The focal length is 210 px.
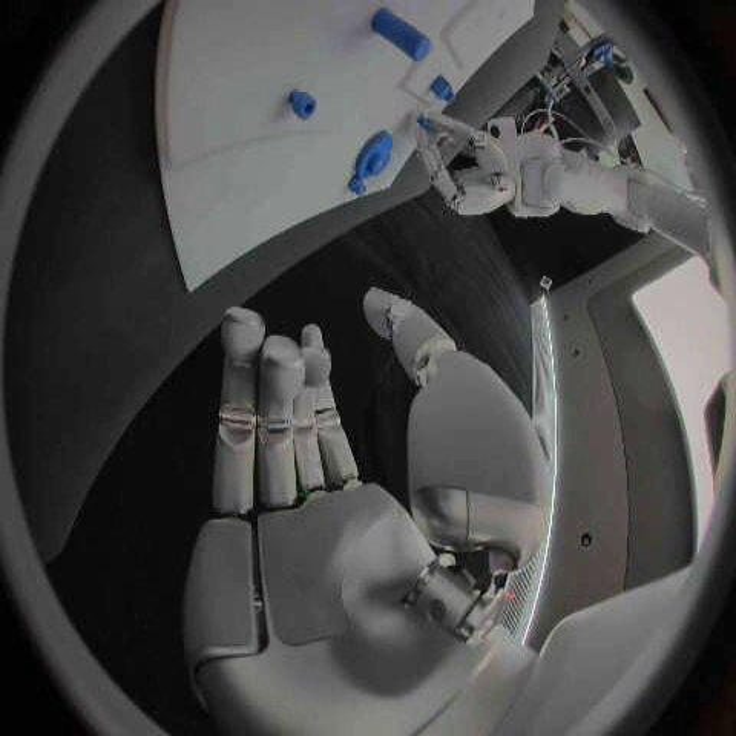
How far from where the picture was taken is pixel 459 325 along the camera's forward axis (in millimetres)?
1078

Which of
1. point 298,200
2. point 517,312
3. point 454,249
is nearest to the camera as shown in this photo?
point 298,200

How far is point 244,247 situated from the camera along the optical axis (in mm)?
183

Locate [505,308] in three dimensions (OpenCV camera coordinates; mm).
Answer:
(1256, -404, 1559)

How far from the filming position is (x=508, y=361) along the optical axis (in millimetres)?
1382

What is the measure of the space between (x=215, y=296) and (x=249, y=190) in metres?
0.13

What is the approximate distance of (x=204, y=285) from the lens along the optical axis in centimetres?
18.4

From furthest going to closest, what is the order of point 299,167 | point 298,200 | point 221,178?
point 298,200
point 299,167
point 221,178

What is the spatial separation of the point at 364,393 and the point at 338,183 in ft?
1.64

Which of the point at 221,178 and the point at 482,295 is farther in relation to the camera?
the point at 482,295

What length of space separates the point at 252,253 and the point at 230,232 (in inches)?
3.06

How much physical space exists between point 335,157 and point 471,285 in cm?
136.6

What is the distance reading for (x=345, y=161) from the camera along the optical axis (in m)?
0.20

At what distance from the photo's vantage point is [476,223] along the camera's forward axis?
1.64 metres

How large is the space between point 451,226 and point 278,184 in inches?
61.07

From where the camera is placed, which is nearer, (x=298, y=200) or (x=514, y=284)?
(x=298, y=200)

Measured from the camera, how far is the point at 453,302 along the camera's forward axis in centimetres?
109.2

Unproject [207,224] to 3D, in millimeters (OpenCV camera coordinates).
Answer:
(-123, -89, 121)

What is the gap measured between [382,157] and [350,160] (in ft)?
0.15

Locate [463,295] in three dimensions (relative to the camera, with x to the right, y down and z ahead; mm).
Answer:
(628, -355, 1182)

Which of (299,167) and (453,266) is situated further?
(453,266)

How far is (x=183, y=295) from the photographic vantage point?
0.16m

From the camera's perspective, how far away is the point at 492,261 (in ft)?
5.41
